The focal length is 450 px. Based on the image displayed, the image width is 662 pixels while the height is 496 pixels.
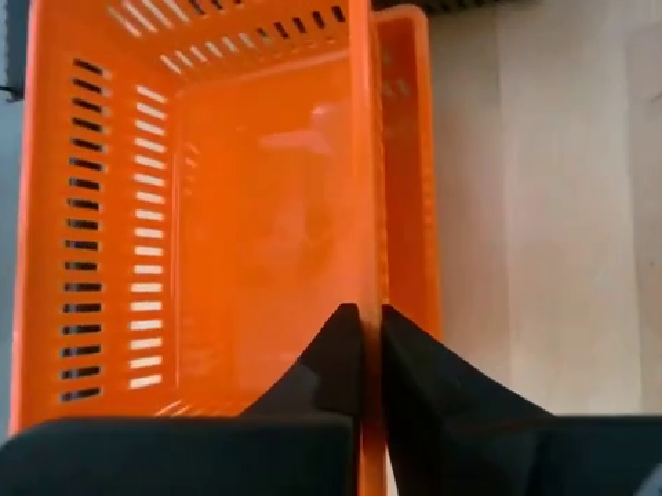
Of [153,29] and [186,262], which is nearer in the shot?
[153,29]

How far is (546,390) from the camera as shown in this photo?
7.18 inches

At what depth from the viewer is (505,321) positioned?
0.19 metres

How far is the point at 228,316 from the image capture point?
18.3cm

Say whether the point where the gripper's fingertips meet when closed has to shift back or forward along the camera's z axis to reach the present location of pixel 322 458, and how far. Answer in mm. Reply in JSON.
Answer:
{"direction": "back", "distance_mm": 74}

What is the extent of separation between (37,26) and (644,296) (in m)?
0.23

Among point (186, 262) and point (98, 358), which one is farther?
point (186, 262)

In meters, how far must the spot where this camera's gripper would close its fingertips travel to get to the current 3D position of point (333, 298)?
0.06

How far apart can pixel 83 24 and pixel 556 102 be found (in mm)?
182

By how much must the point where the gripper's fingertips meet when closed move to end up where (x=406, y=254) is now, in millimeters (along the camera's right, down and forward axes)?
(15, -18, 38)

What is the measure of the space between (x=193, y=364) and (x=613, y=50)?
21.0cm

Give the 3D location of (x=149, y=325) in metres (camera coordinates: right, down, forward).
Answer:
(-0.073, 0.031, 0.178)

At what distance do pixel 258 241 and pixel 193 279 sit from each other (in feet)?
0.11

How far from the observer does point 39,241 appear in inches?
5.49

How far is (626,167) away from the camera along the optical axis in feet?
0.56

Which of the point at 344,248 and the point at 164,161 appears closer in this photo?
the point at 344,248

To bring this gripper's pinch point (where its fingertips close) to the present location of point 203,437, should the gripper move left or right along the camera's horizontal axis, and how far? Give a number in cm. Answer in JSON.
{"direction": "left", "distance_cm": 1.9}

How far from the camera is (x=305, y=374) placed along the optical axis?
0.07 metres

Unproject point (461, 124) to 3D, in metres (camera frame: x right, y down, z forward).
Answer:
(0.058, -0.055, 0.199)

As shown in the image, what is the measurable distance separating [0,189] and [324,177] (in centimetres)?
208.5

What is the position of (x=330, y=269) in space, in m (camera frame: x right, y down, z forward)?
(0.000, 0.008, 0.170)

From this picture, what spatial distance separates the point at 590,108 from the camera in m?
0.18

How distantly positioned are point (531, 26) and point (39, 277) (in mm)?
209

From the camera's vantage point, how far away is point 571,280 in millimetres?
179

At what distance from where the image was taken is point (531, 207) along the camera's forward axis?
0.19 m
